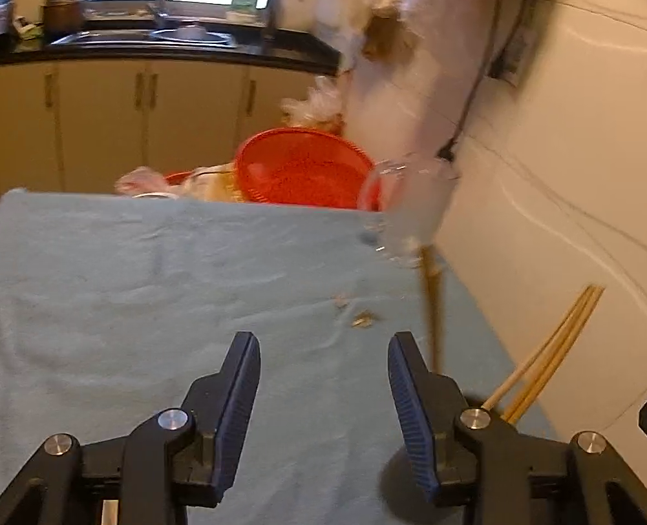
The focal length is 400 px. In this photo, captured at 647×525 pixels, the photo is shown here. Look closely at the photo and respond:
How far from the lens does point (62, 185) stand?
137.0cm

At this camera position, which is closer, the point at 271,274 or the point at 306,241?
the point at 271,274

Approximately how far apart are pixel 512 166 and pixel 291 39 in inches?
58.77

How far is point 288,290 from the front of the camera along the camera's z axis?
0.476 metres

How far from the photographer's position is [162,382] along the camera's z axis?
1.096ft

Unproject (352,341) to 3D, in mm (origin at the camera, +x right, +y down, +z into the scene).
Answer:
(32, 88, 432)

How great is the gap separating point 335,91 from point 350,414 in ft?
3.615

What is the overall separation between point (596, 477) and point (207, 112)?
1.522 metres

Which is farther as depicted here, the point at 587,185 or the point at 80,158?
the point at 80,158

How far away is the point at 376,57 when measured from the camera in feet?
3.308

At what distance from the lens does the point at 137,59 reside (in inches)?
45.86

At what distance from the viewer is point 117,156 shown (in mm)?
1376

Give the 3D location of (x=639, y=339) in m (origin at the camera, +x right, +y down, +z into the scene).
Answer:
(0.393, 0.104, 0.374)

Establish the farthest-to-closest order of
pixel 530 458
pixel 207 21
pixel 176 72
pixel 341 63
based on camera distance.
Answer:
pixel 207 21, pixel 341 63, pixel 176 72, pixel 530 458

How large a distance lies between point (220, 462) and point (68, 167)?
1.667 metres

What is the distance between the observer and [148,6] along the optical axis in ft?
4.920

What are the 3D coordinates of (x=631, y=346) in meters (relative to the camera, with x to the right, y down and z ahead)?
(0.389, 0.113, 0.385)

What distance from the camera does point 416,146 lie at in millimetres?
891

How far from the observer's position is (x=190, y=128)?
1392 millimetres

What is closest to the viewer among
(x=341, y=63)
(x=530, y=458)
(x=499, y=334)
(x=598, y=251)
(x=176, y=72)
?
(x=530, y=458)

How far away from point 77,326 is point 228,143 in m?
1.246

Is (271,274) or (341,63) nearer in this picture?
(271,274)

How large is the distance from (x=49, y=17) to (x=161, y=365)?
1754mm
